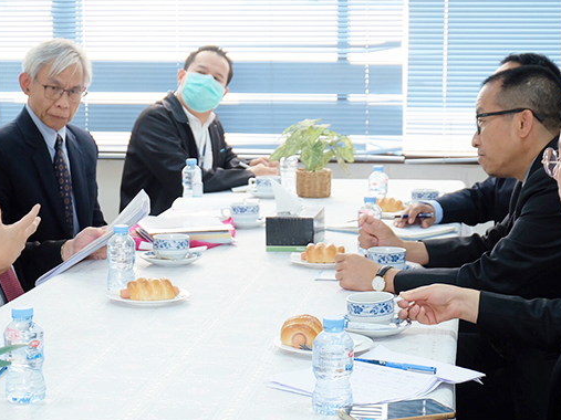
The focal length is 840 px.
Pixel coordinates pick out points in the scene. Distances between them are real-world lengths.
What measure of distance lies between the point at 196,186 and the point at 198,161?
18.4 inches

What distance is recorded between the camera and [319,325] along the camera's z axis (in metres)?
1.63

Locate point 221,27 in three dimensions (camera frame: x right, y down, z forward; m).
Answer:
(-0.33, -1.04, 4.80)

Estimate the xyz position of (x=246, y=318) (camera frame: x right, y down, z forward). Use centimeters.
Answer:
(-8, 24, 185)

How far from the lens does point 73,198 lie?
3156mm

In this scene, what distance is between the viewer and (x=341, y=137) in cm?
347

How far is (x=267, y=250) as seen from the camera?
8.41 ft

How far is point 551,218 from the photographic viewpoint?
2.07 m

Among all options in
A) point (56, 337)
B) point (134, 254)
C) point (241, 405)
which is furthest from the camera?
point (134, 254)

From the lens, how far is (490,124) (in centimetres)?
239

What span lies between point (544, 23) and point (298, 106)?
55.3 inches

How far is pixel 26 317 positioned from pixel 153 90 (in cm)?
369

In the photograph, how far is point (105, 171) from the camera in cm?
488

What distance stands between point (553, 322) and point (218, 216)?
1.47 meters

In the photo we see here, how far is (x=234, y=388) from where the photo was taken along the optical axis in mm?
1429

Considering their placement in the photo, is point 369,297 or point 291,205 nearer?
point 369,297

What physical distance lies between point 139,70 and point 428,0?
169 centimetres

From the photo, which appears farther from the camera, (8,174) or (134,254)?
(8,174)

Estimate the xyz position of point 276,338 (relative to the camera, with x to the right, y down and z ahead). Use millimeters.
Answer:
(-9, 260, 1699)

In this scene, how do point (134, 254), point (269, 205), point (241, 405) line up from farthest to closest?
point (269, 205), point (134, 254), point (241, 405)

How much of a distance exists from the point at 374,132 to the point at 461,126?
1.57 ft

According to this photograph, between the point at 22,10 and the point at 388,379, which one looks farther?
the point at 22,10

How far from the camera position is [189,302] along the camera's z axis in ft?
6.50
